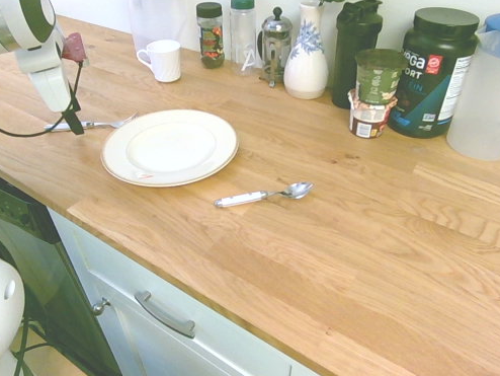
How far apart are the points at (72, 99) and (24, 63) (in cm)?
20.5
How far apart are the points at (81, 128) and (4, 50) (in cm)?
23.4
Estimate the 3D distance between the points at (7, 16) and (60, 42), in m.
0.146
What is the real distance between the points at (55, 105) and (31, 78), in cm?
5.6
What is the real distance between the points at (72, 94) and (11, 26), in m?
0.291
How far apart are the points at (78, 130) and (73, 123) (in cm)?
2.3
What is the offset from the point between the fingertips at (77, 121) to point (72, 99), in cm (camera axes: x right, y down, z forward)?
-1.4, -4.6, 0.7
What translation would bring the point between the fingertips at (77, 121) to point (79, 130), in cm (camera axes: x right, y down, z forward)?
2.1, 2.3, -3.9
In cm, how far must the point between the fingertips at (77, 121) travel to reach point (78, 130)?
5.0
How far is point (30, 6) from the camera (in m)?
0.555
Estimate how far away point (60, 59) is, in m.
0.664
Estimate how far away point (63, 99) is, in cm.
69.0
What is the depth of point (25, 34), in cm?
56.8
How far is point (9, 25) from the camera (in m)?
0.551
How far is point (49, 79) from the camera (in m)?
0.665
